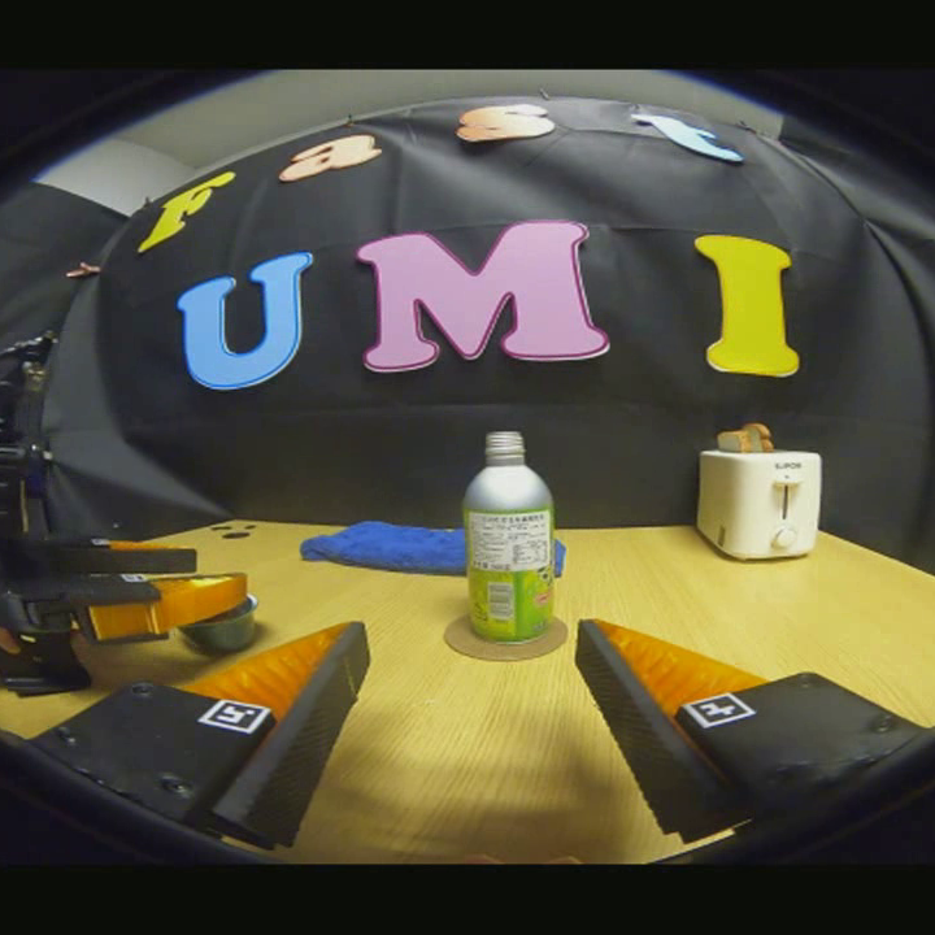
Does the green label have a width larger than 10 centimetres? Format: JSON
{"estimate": false}
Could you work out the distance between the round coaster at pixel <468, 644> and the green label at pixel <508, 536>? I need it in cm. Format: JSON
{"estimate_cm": 10.7}
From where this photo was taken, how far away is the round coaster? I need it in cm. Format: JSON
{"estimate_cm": 28.9}
